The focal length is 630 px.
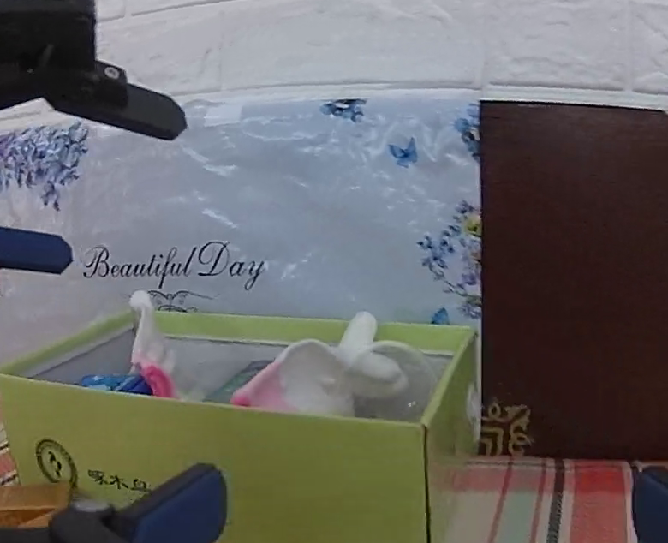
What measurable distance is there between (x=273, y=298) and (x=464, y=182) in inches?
6.38

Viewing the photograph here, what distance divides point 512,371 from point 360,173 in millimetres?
173

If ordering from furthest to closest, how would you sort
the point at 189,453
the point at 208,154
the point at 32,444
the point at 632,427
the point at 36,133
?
the point at 36,133, the point at 208,154, the point at 632,427, the point at 32,444, the point at 189,453

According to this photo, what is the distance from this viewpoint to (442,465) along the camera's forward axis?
31.3cm

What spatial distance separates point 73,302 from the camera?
0.54 m

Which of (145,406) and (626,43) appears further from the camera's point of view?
(626,43)

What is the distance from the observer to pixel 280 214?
46.0cm

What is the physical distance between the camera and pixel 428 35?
0.44 m

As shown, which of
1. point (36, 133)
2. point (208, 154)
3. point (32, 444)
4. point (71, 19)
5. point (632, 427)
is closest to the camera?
point (71, 19)

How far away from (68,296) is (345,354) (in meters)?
0.28

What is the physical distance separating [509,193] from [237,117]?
0.21 metres

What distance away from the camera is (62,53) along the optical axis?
168mm

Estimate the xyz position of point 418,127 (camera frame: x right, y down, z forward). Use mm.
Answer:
(56, -98, 423)

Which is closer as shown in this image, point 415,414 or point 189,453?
point 189,453

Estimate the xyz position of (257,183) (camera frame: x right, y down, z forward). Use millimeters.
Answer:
(-57, -64, 464)

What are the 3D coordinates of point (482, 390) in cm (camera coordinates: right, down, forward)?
(10.3, 8.4, 43.2)

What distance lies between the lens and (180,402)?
0.31 metres

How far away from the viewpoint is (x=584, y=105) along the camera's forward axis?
1.280 ft

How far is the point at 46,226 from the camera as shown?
1.750ft

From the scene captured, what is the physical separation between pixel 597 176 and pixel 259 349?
26.9cm

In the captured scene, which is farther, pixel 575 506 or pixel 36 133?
pixel 36 133

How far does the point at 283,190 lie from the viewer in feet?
1.50

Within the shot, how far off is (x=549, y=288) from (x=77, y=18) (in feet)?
1.12
